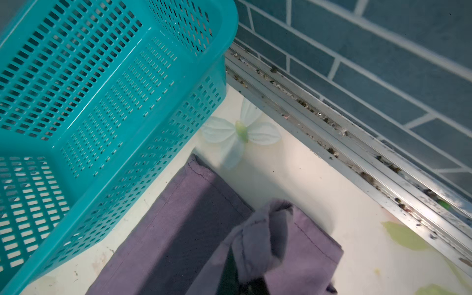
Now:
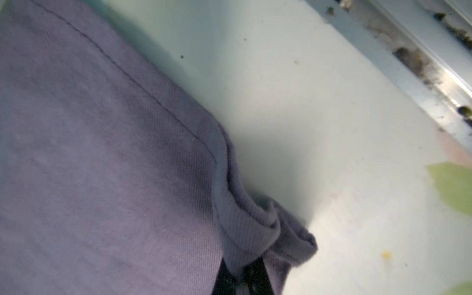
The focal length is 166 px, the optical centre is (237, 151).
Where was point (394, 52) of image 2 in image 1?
[360, 174]
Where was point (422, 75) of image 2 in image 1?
[374, 184]
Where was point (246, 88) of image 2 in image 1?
[300, 185]
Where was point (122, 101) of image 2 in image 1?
[243, 186]
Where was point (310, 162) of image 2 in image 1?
[331, 219]
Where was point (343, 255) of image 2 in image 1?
[355, 272]
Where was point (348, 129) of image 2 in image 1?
[345, 205]
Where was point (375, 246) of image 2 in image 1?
[370, 266]
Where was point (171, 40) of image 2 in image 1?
[268, 164]
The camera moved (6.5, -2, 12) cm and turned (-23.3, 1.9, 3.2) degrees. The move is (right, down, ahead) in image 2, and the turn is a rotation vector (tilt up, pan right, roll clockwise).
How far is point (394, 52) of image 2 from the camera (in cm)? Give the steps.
In image 1: (360, 174)
Lens distortion: small, but non-square pixels can throw off triangulation
Estimated depth ≈ 8.6 cm
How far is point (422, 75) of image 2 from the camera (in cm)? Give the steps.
In image 1: (374, 184)
Lens distortion: small
Corrected for the turn = (374, 184) rotated by (23.3, -1.9, -3.2) degrees = (366, 108)
Parallax in x = 366 − 422 = -56 px
Pixels from centre = 366 − 237 = 129 px
Depth = (focal length × move right − pixels from centre × move ahead) ÷ parallax = (166 × 6.5 − 129 × 12) ÷ (-56) = (1079 − 1548) ÷ (-56) = -469 ÷ (-56) = 8.4 cm
